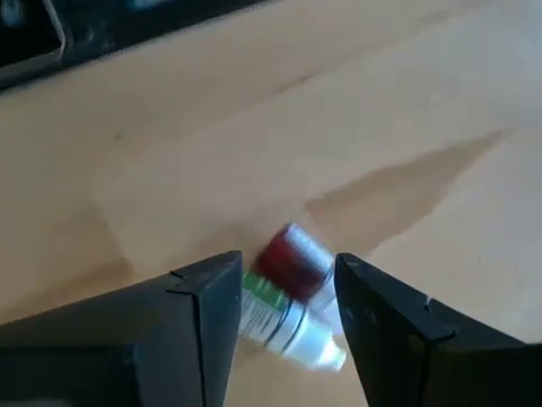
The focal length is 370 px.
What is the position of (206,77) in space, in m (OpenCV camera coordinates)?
(-0.030, -0.059, 0.171)

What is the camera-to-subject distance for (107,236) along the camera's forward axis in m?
0.135

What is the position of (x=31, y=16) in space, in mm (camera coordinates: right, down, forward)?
(-85, -66, 126)

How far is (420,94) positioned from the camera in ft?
0.641

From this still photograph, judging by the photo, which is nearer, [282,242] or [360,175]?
[282,242]

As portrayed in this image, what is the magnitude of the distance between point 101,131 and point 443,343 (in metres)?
0.144

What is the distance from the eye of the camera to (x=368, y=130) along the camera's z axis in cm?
17.9

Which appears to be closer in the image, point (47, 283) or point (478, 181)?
point (47, 283)

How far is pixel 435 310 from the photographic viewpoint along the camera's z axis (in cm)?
7.0

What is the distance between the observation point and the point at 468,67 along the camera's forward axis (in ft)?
0.695

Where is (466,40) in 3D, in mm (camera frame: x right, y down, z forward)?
(117, -97, 221)

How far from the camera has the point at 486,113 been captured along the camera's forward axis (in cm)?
20.1

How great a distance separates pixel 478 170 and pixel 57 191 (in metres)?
0.191

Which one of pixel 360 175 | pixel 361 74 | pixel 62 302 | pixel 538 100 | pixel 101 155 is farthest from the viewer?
pixel 538 100

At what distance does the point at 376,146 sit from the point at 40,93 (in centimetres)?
15.1

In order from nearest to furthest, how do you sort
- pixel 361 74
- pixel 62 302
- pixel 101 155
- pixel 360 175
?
1. pixel 62 302
2. pixel 101 155
3. pixel 360 175
4. pixel 361 74

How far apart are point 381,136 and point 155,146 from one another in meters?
0.106

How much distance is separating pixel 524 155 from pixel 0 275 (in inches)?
9.55

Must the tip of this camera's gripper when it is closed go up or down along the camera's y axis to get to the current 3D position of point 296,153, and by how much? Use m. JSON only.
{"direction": "up", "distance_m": 0.041}

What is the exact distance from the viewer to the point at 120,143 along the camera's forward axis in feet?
0.491

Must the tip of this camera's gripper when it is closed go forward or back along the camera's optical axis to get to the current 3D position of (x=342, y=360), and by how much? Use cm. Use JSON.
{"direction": "forward", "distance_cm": 2.5}

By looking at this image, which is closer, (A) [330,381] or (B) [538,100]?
(A) [330,381]

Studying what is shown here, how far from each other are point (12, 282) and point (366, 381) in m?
0.118

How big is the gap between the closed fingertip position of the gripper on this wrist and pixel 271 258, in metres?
0.034

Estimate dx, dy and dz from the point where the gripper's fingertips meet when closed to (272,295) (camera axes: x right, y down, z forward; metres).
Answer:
(-0.006, 0.013, 0.016)

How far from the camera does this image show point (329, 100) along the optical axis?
18.1cm

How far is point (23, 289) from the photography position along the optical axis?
12.2 centimetres
